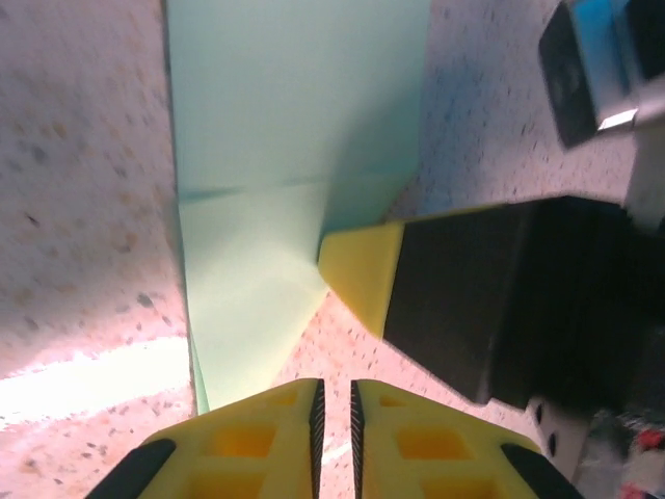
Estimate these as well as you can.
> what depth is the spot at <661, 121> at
4.0 in
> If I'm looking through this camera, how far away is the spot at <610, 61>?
4.2 in
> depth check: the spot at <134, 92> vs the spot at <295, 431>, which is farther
The spot at <134, 92>
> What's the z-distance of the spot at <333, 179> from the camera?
5.7 in
